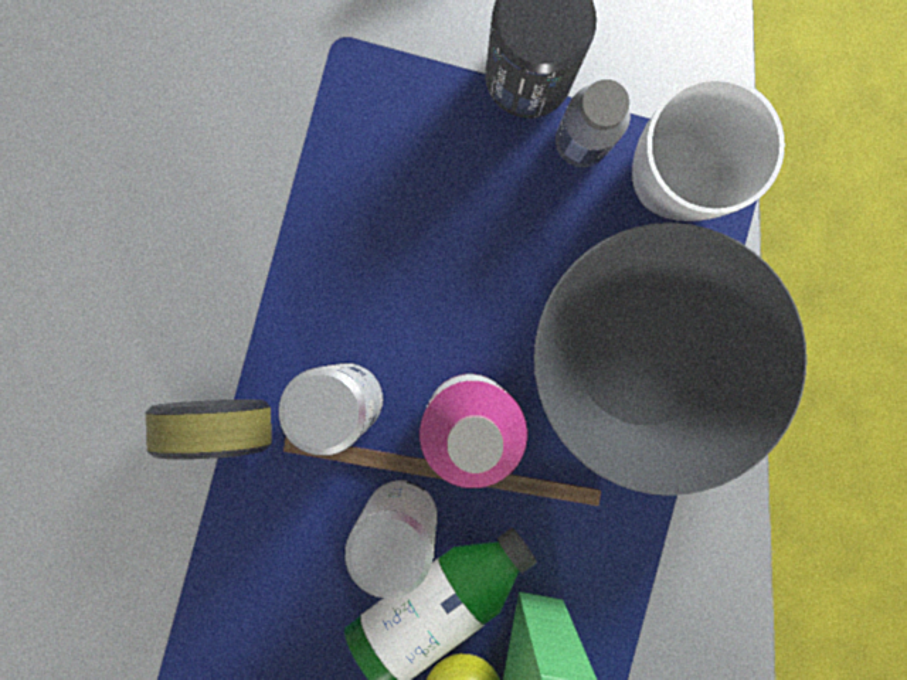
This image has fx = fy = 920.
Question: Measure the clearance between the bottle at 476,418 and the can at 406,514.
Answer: 3 centimeters

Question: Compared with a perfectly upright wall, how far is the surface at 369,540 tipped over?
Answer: 90 degrees

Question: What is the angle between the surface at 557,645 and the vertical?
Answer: 0 degrees

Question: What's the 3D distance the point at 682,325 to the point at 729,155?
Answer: 13 centimeters

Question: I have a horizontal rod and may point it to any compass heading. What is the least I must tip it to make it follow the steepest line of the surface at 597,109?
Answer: 0 degrees

